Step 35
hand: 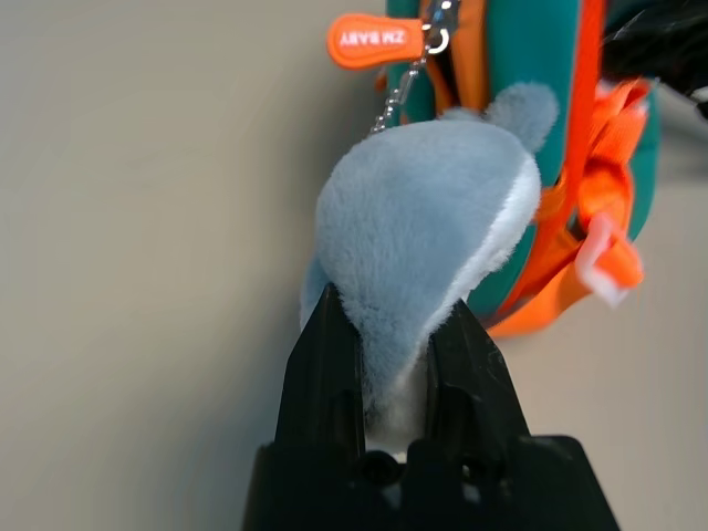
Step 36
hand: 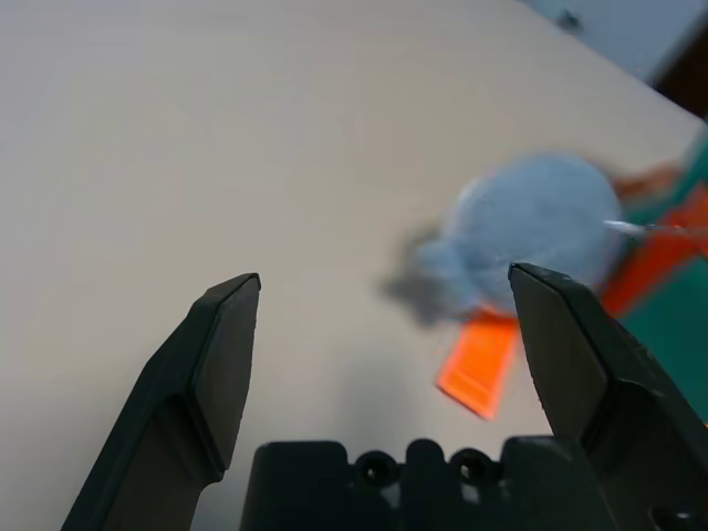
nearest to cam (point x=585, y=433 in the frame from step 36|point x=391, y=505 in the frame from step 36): Point x=391, y=505 in the frame from step 36.
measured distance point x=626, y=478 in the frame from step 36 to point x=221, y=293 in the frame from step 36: 4 inches.
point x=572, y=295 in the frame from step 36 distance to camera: 4 inches.
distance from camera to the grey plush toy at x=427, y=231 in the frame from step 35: 4 inches.
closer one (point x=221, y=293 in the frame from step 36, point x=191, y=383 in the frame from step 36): Point x=191, y=383 in the frame from step 36.
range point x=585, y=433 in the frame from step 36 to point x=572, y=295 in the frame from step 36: 1 inch.
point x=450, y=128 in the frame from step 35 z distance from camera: 5 inches.
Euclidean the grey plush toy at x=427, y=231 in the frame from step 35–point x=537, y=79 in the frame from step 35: 3 inches.
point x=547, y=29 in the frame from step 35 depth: 5 inches.
